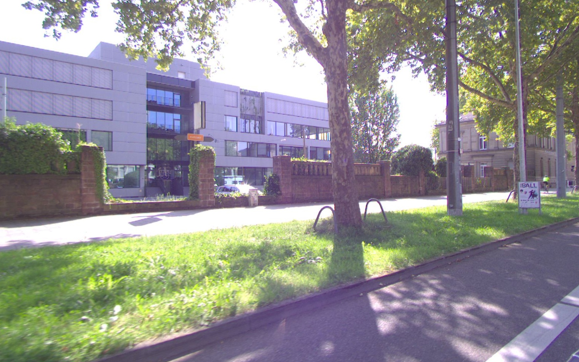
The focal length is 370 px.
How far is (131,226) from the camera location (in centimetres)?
1042

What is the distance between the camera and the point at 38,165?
12.6m

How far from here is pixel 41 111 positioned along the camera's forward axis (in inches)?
1619

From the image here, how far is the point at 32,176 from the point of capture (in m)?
12.4

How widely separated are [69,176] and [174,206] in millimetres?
4050

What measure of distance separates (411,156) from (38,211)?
944 inches

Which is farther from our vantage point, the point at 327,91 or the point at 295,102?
the point at 295,102

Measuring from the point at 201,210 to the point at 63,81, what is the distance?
123 feet

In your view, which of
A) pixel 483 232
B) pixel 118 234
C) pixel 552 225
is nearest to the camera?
pixel 483 232

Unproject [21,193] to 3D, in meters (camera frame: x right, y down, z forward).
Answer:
(-8.91, 0.41, 12.24)

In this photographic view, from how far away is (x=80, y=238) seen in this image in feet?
27.8

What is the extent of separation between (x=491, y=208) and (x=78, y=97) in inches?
1778

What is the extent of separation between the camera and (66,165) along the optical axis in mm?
13287

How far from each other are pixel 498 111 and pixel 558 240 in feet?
85.6

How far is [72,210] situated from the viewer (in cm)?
1318

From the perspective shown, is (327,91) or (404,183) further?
(404,183)

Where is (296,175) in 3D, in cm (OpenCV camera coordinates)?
(43, -30, 2035)

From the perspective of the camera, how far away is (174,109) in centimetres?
5453

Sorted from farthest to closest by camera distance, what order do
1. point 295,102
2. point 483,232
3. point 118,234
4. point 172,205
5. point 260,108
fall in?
point 295,102 → point 260,108 → point 172,205 → point 118,234 → point 483,232

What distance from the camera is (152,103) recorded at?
5083 centimetres

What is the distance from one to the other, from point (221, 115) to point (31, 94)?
24.1 m

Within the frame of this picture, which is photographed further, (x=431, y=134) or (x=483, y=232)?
(x=431, y=134)

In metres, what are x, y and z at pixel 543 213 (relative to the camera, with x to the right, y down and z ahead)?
(8.36, 1.02, 12.23)
